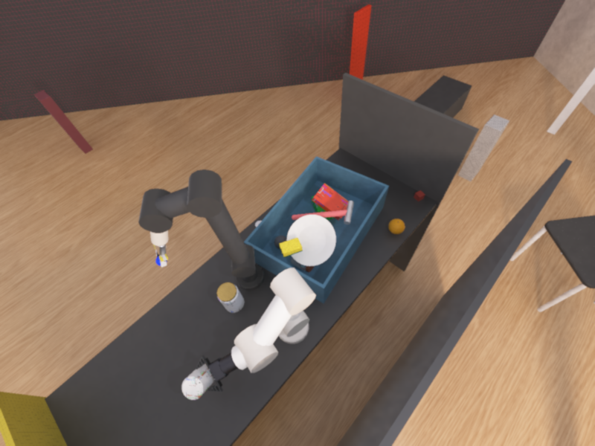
Input: From the camera's point of view, is the jar at pixel (230, 297) or pixel (349, 226) farther away?
Output: pixel (349, 226)
Input: Which one's further back, pixel (528, 423) or the hammer at pixel (332, 213)?
Output: pixel (528, 423)
Input: Depth to pixel (524, 343), please.
Output: ~1.94 m
Input: How far away does pixel (120, 254) sit from the point where this was shot?
Output: ~2.50 m
Input: Between the jar at pixel (230, 297) and the hammer at pixel (332, 213), how far is it?
Output: ~0.57 m
Input: What's the depth of pixel (544, 267) in this frame?
Output: ~2.21 m
Input: Please determine how far apart pixel (361, 207) and pixel (528, 423) are.
Output: ~1.53 m
Input: If you measured from the camera, would pixel (361, 207) or pixel (182, 377) be closer?
Output: pixel (182, 377)
